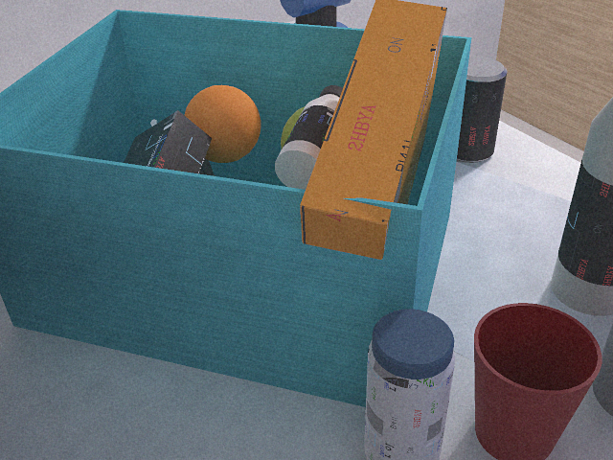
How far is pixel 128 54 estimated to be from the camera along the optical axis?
81.2 cm

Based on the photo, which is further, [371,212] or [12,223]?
[12,223]

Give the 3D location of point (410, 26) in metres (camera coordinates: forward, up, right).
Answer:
(0.575, 0.169, 0.086)

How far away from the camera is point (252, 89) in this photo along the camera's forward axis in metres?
0.792

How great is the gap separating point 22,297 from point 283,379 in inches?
10.54

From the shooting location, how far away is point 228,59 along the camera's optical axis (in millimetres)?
777

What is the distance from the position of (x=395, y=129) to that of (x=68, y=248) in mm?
300

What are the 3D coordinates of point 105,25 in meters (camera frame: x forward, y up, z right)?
(0.762, 0.229, -0.224)

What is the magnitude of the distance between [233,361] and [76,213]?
0.191m

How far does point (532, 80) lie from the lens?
2.299 m

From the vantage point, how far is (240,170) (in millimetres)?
867

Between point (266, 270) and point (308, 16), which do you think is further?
point (308, 16)

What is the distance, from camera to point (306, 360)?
0.590 metres

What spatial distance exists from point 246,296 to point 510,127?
0.572m

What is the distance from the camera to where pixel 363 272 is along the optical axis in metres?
0.510

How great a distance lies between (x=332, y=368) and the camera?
586mm

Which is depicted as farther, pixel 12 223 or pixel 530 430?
pixel 12 223
